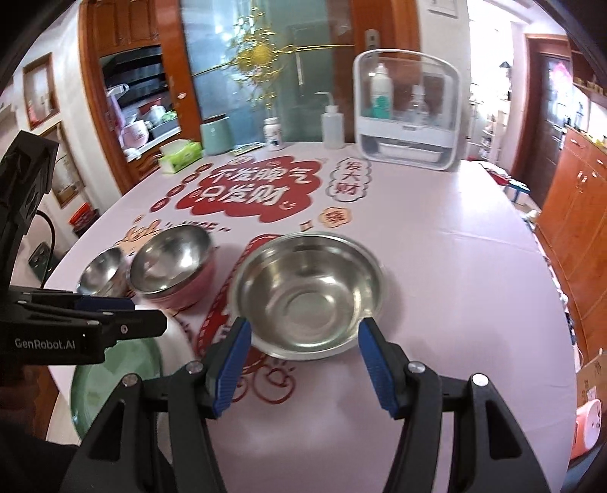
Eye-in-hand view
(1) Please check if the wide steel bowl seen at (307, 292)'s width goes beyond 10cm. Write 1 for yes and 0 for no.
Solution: 1
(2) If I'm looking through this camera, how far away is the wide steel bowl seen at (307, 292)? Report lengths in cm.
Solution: about 26.9cm
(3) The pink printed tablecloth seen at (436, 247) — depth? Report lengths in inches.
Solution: about 11.9in
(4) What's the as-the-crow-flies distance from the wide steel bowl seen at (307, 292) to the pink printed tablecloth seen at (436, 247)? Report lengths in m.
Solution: about 0.202m
